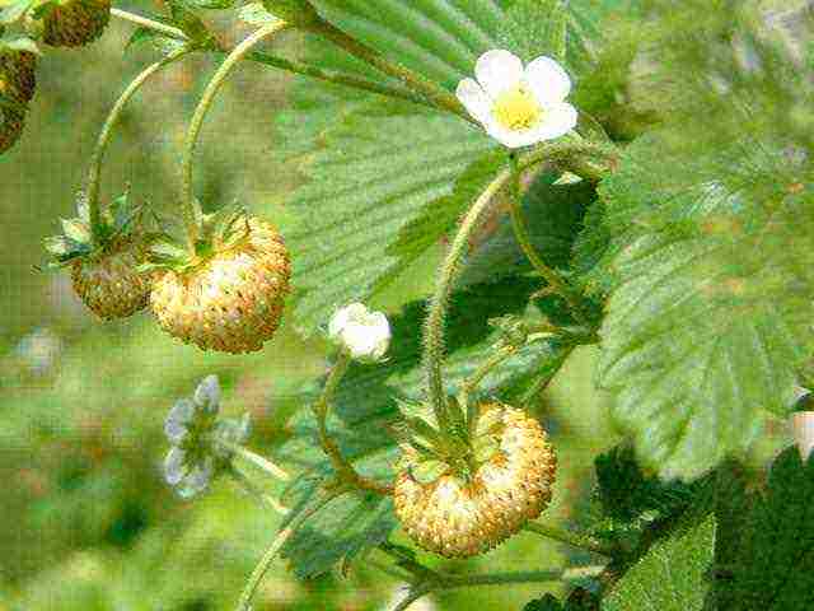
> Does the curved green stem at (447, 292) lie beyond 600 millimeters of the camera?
no
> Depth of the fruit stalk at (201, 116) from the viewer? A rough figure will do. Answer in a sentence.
Seen from the camera, the fruit stalk at (201, 116) lies at a depth of 254 millimeters.
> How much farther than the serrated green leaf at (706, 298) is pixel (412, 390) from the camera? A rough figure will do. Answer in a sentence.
With the serrated green leaf at (706, 298) set to zero depth, pixel (412, 390) sits at 74 millimeters.
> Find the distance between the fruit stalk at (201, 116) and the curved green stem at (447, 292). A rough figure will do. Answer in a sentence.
The fruit stalk at (201, 116) and the curved green stem at (447, 292) sit about 33 millimeters from each other.
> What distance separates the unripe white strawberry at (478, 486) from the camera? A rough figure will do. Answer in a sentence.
The picture puts the unripe white strawberry at (478, 486) at a depth of 248 millimeters.
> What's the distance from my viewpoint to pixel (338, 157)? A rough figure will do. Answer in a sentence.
The z-distance from the camera to pixel (338, 157) is 316 millimeters.
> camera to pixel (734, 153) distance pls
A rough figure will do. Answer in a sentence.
In this image, the depth of pixel (734, 153) is roughly 227 millimeters.
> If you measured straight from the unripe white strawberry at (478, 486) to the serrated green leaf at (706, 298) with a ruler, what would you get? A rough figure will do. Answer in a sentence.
A straight line from the unripe white strawberry at (478, 486) to the serrated green leaf at (706, 298) would be 37 millimeters long.
